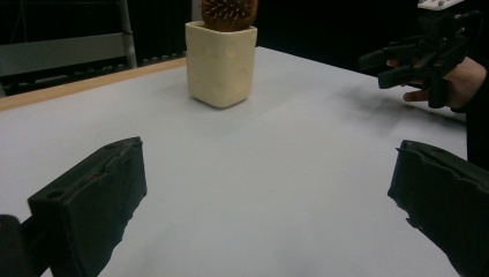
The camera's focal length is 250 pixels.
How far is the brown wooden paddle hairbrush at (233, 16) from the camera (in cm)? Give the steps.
Real size ≈ 7.2 cm
Opposite edges: (202, 16), (255, 16)
Size in the image = 255 − 202 = 53 px
Distance = focal length × real size / size in the image = 250 × 7.2 / 53 = 34.0 cm
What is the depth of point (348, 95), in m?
0.47
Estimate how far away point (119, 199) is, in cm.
7.2
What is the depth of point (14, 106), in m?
0.34
